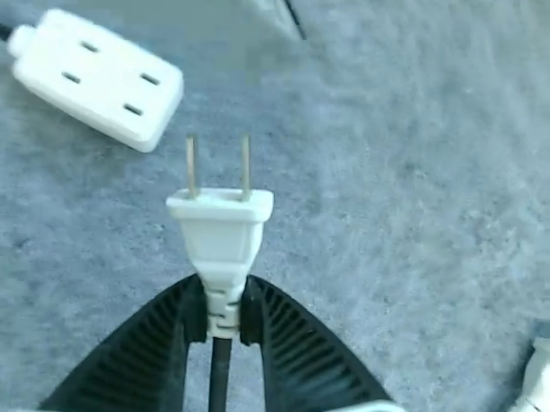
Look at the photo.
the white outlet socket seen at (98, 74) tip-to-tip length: 5.7 centimeters.
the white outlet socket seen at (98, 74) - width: 3.1 centimeters.
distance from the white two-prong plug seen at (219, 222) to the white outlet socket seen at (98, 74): 6.9 centimeters.
